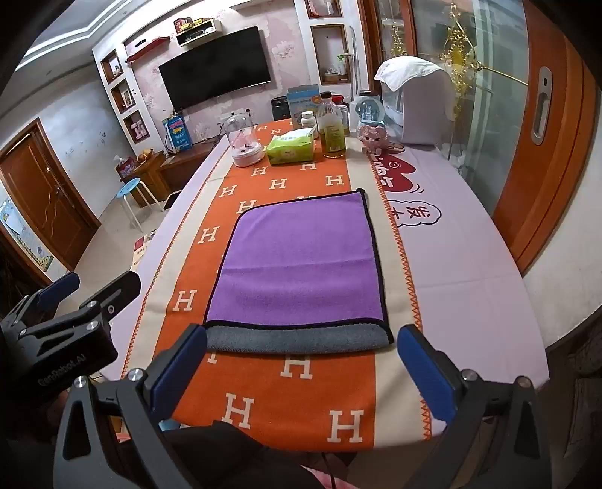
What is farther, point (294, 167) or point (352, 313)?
point (294, 167)

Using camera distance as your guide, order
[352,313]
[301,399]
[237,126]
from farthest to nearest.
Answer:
[237,126]
[352,313]
[301,399]

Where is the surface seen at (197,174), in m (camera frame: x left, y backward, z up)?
(0.389, -0.752, 0.313)

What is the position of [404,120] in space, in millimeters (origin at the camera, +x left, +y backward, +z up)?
(-317, -567, 427)

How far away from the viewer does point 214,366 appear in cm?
31.1

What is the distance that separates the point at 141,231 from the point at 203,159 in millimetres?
997

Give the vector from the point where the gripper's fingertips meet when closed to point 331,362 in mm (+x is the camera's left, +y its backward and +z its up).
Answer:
(-39, -163, -106)

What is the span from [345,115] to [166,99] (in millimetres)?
2316

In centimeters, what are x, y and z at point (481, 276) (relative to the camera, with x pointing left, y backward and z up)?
(-32.5, -32.2, -3.2)

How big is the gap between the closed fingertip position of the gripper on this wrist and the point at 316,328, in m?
0.202

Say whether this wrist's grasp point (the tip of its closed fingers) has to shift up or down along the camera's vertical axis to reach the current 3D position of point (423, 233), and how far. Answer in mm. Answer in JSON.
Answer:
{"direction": "up", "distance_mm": 87}

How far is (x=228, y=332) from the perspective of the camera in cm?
32.9

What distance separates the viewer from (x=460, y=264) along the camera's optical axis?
348 millimetres

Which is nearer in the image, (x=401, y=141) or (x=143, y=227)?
(x=401, y=141)

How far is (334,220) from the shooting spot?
0.456 metres

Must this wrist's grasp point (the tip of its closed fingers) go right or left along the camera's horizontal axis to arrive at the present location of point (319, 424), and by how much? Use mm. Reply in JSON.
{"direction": "right", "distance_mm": 21}

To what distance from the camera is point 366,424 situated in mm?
228

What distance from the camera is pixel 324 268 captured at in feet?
1.272

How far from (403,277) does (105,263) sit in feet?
8.848

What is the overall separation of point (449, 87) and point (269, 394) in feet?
2.787

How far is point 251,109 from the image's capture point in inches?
77.44

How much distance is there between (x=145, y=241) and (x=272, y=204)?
71.8cm

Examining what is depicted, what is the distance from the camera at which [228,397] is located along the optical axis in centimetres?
27.8

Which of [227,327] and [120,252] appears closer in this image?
[227,327]

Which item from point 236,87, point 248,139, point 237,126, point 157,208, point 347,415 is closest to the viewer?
point 347,415

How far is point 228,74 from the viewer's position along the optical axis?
5.258 feet

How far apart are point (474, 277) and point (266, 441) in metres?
0.420
